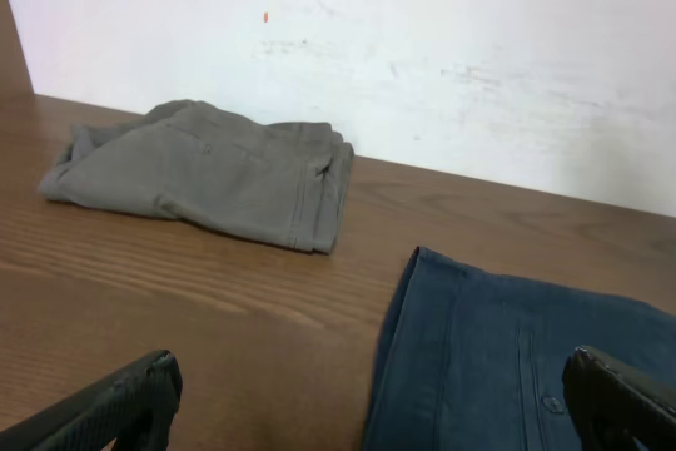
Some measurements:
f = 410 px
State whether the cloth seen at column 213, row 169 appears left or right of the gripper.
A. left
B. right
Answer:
A. left
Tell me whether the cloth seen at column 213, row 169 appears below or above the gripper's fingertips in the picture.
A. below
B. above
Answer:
B. above
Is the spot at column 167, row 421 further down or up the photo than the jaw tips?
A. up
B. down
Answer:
B. down
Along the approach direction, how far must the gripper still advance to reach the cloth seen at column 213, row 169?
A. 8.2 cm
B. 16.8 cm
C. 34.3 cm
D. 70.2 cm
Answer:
C. 34.3 cm
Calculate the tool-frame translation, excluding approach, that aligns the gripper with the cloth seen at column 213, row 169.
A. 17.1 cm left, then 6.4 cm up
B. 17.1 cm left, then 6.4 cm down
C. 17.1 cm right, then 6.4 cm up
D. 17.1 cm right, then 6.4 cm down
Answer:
B. 17.1 cm left, then 6.4 cm down
